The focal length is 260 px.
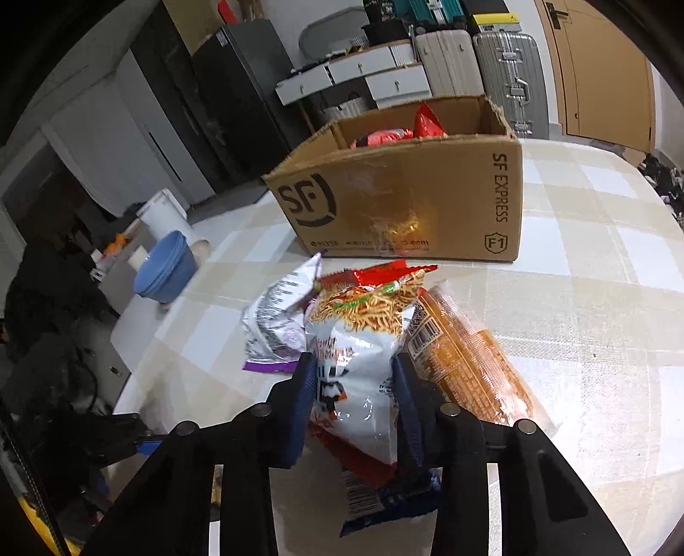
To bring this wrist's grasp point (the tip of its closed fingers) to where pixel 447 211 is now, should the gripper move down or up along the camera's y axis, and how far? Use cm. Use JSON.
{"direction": "up", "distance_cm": 10.0}

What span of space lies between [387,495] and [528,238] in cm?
23.3

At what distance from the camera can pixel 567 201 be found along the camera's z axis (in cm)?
21.1

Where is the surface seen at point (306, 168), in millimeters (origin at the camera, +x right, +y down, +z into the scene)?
(-39, -103, 189)

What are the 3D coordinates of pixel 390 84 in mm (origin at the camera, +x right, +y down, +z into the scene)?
(204, -1261, 1169)

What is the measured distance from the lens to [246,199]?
6.849ft

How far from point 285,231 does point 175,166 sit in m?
3.35

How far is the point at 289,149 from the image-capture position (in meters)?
1.81

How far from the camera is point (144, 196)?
2.38m

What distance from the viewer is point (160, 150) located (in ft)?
7.24

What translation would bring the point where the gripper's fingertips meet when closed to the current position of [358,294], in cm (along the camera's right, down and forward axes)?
(0.0, -3.8, 0.6)

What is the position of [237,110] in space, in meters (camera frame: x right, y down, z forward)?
(-0.980, -1.549, 1.593)

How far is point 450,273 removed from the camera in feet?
0.68

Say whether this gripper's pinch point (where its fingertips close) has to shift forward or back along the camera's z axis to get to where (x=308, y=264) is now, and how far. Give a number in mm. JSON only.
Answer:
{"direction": "forward", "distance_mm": 66}

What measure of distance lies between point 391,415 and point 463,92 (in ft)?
5.34

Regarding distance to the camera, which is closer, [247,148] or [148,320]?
[148,320]

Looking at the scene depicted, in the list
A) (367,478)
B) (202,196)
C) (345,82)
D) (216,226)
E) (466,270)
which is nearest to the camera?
(367,478)

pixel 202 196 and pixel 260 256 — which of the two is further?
pixel 202 196

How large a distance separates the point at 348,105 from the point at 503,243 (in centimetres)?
172.8

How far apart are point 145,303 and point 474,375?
938 mm

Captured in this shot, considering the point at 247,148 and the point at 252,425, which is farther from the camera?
the point at 247,148

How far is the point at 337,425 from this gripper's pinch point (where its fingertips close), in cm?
3.2

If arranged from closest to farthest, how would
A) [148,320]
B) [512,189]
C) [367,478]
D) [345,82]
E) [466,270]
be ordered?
1. [367,478]
2. [512,189]
3. [466,270]
4. [148,320]
5. [345,82]

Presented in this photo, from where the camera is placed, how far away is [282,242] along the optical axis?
1.110ft

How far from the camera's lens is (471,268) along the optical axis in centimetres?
20.5

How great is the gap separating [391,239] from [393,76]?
5.035ft

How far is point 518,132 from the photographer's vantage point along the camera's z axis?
1064mm
